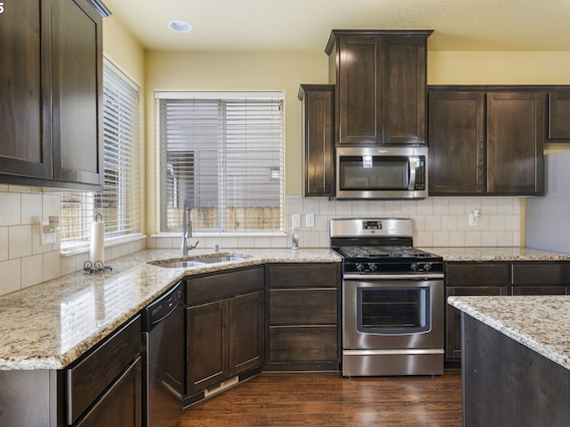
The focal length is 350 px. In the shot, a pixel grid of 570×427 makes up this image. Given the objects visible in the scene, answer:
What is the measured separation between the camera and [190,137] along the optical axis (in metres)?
3.38

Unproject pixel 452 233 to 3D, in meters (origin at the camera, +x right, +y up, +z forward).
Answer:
(1.61, -0.19, 3.42)

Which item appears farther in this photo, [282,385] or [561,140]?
[561,140]

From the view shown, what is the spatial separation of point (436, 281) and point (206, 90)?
2.63 m

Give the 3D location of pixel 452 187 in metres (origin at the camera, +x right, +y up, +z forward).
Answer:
(1.48, 0.23, 3.15)

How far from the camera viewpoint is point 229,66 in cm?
334

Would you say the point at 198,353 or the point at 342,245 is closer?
the point at 198,353

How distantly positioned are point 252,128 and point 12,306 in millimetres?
2473

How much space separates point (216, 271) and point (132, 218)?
117 cm

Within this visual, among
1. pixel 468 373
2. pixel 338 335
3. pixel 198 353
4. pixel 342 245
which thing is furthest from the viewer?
pixel 342 245

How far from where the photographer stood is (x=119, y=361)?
1280mm

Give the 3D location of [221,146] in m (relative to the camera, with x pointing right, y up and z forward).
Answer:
(-0.62, 0.65, 3.39)

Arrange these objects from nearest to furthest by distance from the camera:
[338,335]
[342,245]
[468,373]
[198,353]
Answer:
[468,373] < [198,353] < [338,335] < [342,245]

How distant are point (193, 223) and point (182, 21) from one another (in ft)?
5.66

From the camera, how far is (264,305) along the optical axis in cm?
274

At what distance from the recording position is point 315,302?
2763 mm

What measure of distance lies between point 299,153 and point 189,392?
86.9 inches

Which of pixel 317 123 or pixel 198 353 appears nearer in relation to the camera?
pixel 198 353

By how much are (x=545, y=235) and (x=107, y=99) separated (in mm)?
3854

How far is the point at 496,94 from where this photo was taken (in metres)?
3.14

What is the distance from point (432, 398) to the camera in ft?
8.06

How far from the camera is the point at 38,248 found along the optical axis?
180cm

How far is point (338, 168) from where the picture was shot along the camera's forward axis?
3001 mm
